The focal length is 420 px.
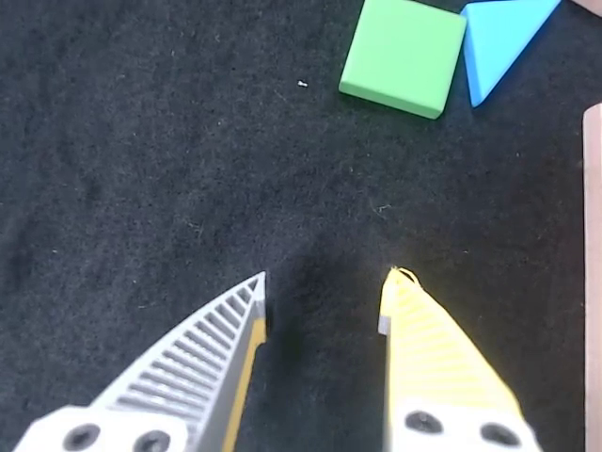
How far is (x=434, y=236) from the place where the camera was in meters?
0.141

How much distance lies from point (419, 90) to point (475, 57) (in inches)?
0.86

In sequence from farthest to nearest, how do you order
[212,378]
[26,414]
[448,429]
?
1. [26,414]
2. [212,378]
3. [448,429]

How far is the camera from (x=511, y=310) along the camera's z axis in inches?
5.46

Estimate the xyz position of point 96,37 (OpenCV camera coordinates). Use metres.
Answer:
(-0.071, -0.066, 0.148)

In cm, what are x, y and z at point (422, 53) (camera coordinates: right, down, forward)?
(3.9, -5.6, 13.7)

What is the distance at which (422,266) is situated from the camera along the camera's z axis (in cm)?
14.0

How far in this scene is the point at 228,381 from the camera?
0.093m

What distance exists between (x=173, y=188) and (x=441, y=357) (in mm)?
98

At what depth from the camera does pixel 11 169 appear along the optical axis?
14.3 centimetres

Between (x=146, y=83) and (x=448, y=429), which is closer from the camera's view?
(x=448, y=429)

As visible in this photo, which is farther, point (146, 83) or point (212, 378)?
point (146, 83)

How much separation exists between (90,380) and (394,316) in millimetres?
99

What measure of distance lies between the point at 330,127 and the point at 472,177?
0.166 ft

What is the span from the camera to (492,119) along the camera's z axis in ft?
0.475

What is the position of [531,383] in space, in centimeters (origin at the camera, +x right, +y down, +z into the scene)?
(7.4, 5.0, 13.6)

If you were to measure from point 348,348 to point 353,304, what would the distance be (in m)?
0.014

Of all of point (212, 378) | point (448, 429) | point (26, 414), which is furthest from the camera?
point (26, 414)

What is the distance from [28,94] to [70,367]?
3.65 inches

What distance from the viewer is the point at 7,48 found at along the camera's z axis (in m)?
0.148

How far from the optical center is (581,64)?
147mm

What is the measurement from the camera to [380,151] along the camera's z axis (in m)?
0.144

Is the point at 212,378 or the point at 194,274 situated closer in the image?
the point at 212,378
